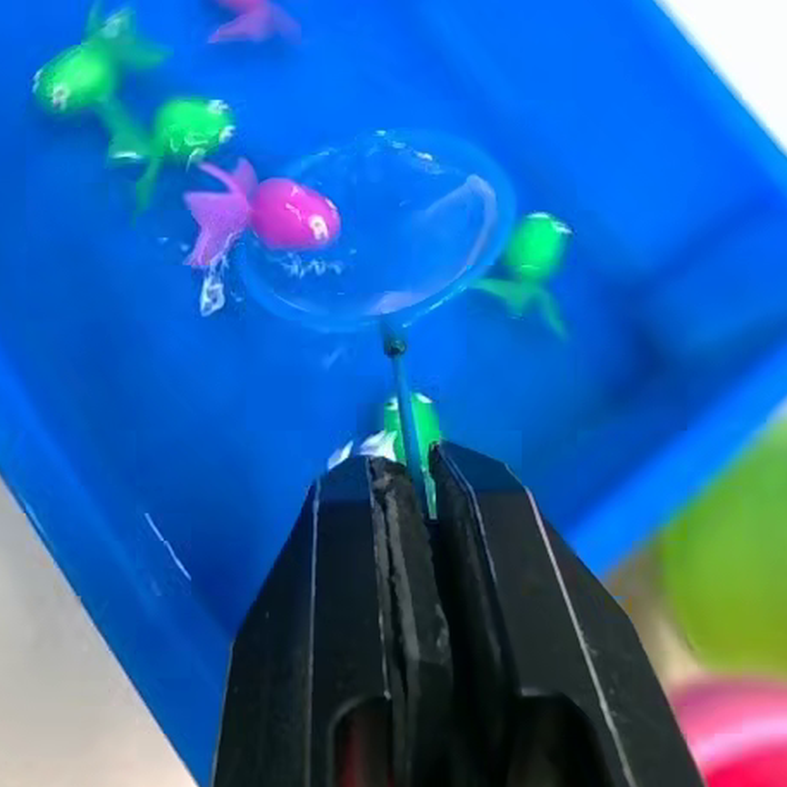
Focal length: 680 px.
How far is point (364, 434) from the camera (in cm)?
17.9
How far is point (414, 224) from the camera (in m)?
0.19
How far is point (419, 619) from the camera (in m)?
0.06
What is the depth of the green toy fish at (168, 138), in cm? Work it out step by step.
Physical size ≈ 1.4 cm
Endpoints: (155, 122), (189, 164)
Apparent size = sqrt((189 - 155)^2 + (164 - 122)^2) = 54 px
Depth = focal length * physical size / apparent size = 680 * 1.4 / 54 = 17.6 cm
